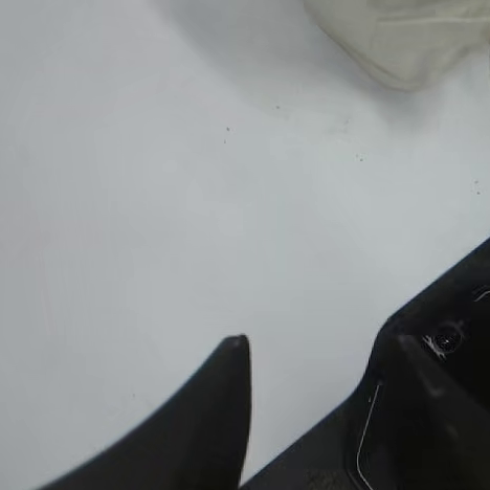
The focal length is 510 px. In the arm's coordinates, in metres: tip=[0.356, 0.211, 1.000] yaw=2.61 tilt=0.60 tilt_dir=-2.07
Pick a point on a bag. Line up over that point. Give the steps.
Bag: at (406, 42)
Going straight down, the gripper lands at: (316, 364)
Gap right in the picture ≈ 0.062 m
Gap up in the picture ≈ 0.220 m
Picture right, in the arm's axes = (cos(yaw), sin(yaw)) = (cos(2.61), sin(2.61)) = (-0.862, 0.507)
Picture up, in the arm's axes = (-sin(yaw), cos(yaw)) = (-0.507, -0.862)
Move = gap right × picture right + gap up × picture up = 0.062 × (-0.862, 0.507) + 0.220 × (-0.507, -0.862) = (-0.165, -0.158) m
Target = tip + move = (0.356, 0.211) + (-0.165, -0.158) = (0.191, 0.053) m
Distance to move = √((-0.165)² + (-0.158)²) = 0.228 m
Lined up to begin with (within 0.02 m)? 0.228 ≥ 0.02, so no
